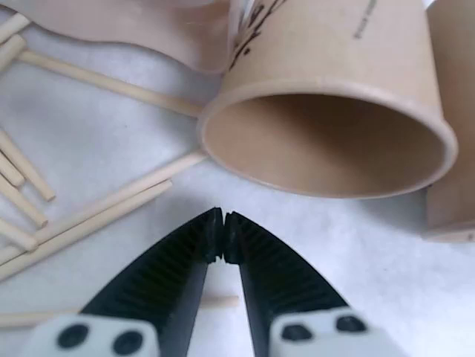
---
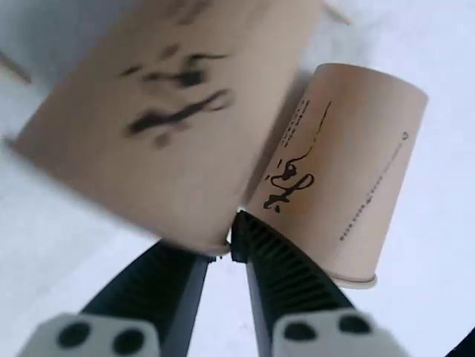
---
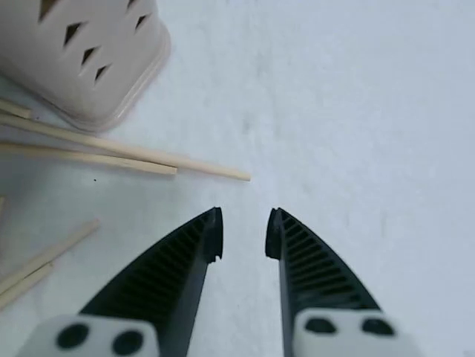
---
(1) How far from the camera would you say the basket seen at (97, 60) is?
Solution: about 12.9 centimeters
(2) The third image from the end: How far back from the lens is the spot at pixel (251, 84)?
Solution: about 8.7 centimeters
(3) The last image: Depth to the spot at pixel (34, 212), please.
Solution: about 17.2 centimeters
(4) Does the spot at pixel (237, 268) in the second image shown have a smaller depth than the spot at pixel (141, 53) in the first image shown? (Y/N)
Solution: N
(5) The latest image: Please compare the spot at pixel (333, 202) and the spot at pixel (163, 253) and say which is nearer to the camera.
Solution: the spot at pixel (163, 253)
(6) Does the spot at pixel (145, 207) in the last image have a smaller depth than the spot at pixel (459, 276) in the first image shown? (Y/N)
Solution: N
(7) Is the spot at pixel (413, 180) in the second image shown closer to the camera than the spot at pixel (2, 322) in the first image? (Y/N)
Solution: N
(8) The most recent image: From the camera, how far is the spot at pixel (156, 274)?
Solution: about 9.5 centimeters
